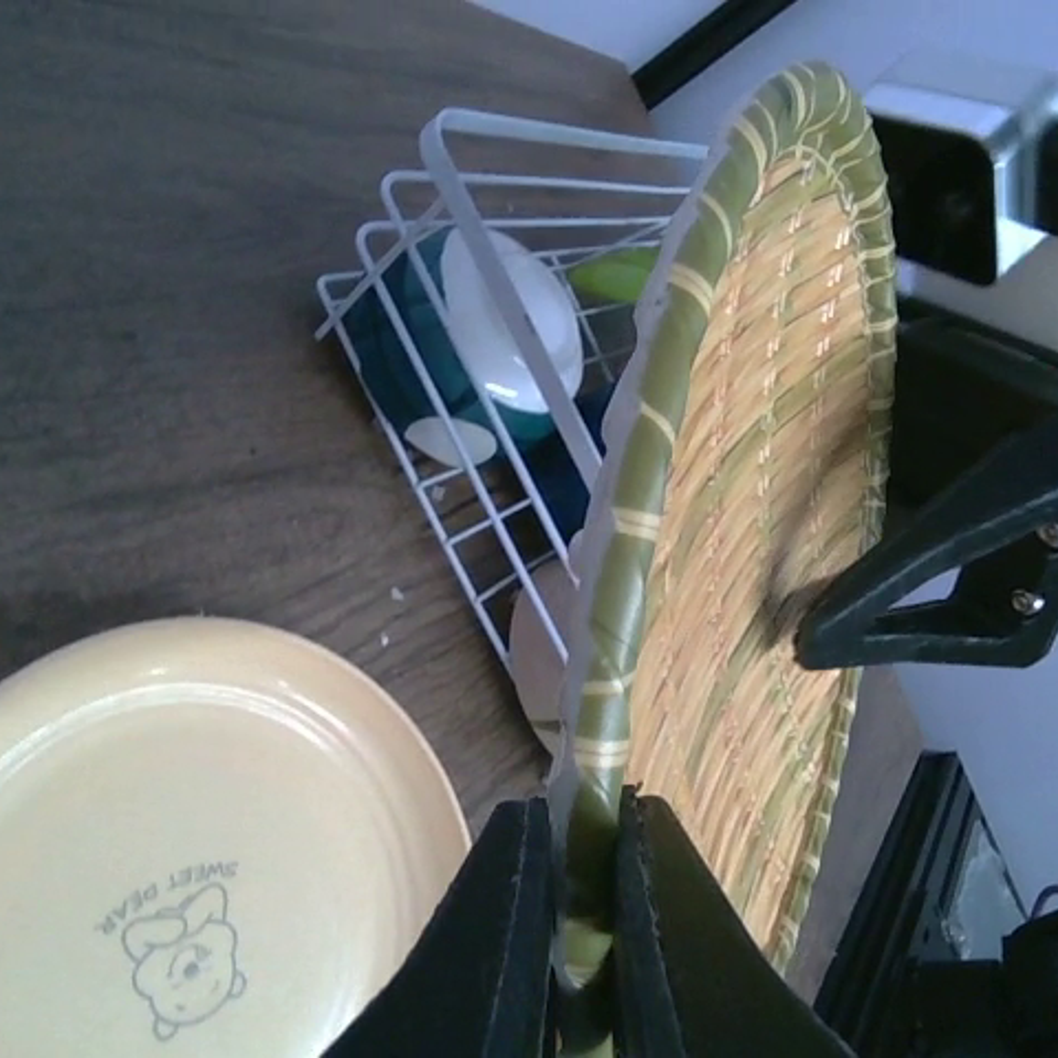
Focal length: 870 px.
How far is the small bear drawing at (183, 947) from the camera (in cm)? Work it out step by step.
Actual size: about 3.5 cm
Edges: (166, 908), (212, 1013)
Apparent size = sqrt((212 - 166)^2 + (1013 - 908)^2) = 115 px
Distance from the camera = focal length * actual size / apparent size = 870 * 3.5 / 115 = 26.5 cm
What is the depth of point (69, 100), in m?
0.34
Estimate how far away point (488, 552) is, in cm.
43.6
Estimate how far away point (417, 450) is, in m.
0.42
